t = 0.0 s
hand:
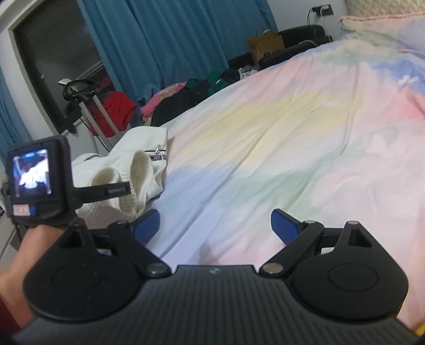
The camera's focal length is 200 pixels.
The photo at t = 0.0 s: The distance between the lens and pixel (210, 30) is 1.50 m.
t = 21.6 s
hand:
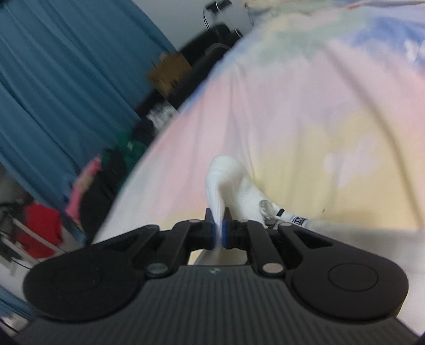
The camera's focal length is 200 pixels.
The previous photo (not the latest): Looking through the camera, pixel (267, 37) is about 1.41 m away.
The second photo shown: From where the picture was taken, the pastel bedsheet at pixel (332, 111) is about 0.20 m away.
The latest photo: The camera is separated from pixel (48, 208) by 0.86 m.
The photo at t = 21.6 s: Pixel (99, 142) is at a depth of 1.34 m.
